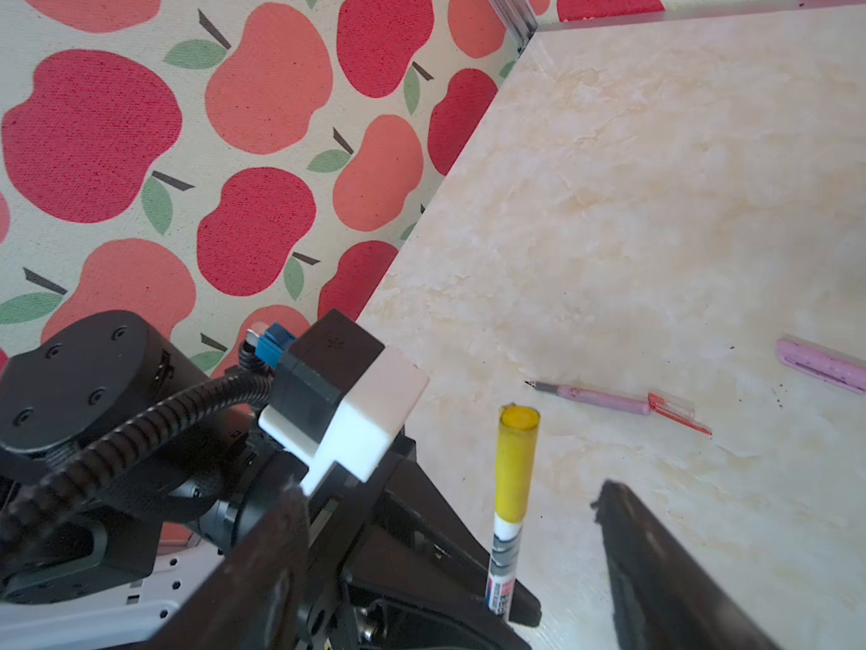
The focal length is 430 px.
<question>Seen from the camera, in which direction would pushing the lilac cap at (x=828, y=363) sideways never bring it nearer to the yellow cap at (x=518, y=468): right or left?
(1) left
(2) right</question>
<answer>2</answer>
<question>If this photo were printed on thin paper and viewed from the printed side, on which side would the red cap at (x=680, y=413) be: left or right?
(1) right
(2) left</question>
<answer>1</answer>
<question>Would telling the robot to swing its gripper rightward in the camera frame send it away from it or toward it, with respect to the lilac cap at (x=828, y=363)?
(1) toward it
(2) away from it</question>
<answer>1</answer>
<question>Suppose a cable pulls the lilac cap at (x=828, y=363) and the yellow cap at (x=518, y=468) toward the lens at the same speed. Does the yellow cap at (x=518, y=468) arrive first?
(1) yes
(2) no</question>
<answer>1</answer>
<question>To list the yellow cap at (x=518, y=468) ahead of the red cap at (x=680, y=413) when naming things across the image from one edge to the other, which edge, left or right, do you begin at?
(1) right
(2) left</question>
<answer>2</answer>
